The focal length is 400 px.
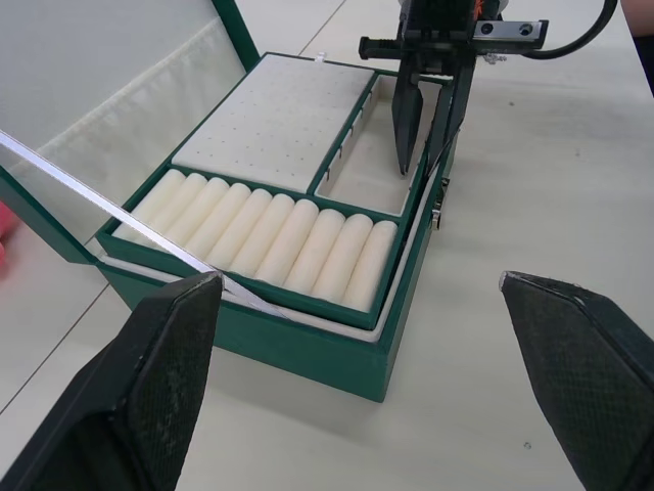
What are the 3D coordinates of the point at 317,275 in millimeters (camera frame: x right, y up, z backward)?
(-5, -17, -209)

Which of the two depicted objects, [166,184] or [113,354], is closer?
[113,354]

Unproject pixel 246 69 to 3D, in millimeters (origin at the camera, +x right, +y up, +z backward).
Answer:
(-70, 152, -352)

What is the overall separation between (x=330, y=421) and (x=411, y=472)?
0.047 m

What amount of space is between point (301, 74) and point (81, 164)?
17.1 centimetres

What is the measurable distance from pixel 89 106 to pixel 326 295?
18.1cm

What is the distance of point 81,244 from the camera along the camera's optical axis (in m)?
0.222

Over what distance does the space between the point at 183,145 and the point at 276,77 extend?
0.097 metres

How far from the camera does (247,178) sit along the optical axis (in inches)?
9.72

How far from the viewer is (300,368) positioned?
22.1cm

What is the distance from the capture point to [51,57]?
21.7cm

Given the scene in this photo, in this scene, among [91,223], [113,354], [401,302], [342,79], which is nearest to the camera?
[113,354]

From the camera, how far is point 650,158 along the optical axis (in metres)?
0.325

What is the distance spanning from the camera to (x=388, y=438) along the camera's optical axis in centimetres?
20.4

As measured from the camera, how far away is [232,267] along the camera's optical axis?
0.212 meters

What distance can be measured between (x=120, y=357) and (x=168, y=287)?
0.073 feet

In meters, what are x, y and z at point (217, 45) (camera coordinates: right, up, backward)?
(-0.088, 0.159, -0.323)

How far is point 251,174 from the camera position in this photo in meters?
0.249

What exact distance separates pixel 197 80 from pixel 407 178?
17.9 centimetres

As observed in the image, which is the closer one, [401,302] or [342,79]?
[401,302]

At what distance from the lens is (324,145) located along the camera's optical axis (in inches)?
10.33

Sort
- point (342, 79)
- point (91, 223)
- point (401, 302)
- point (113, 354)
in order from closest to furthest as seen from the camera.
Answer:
point (113, 354) → point (401, 302) → point (91, 223) → point (342, 79)

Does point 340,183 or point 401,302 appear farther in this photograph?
point 340,183
